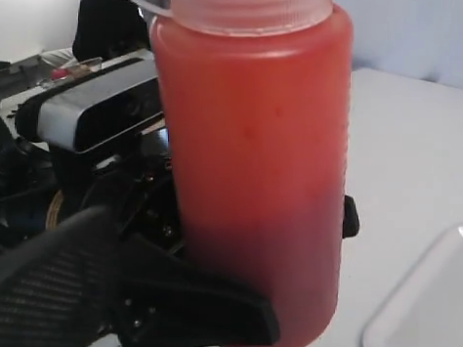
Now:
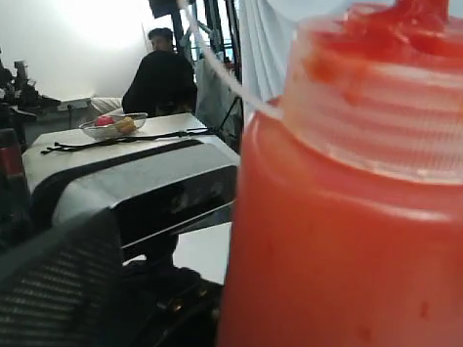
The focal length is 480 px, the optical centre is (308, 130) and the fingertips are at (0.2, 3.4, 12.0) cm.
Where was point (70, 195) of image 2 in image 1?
[46, 112]
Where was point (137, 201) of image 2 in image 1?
[98, 108]
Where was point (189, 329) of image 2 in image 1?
[163, 194]
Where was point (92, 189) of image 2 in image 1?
[61, 104]
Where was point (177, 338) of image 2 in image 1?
[155, 200]
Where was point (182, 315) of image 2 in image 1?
[155, 183]
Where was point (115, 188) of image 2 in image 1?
[79, 100]
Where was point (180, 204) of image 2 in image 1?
[135, 108]
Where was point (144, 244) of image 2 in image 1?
[115, 143]
